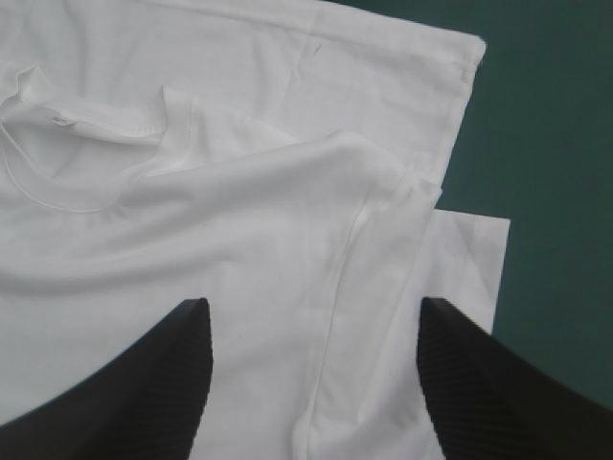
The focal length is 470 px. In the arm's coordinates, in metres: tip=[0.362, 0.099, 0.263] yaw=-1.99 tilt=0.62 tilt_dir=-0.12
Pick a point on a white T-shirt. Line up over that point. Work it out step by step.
White T-shirt: pixel (262, 229)
Spot straight below the gripper: (366, 325)
Offset right in the image ≈ -0.072 m
Offset up in the image ≈ 0.063 m
Image right, in the arm's axes = (cos(yaw), sin(yaw)) = (cos(-1.99), sin(-1.99)) = (-0.407, -0.913)
Image up, in the arm's axes = (-sin(yaw), cos(yaw)) = (0.913, -0.407)
Move = offset right · image right + offset up · image up = -0.072 · (-0.407, -0.913) + 0.063 · (0.913, -0.407) = (0.087, 0.040) m
Goal = tip + move = (0.362, 0.099) + (0.087, 0.040) = (0.449, 0.139) m
Distance to move = √(0.087² + 0.040²) = 0.096 m
Lined up already (within 0.02 m)? 0.096 ≥ 0.02, so no
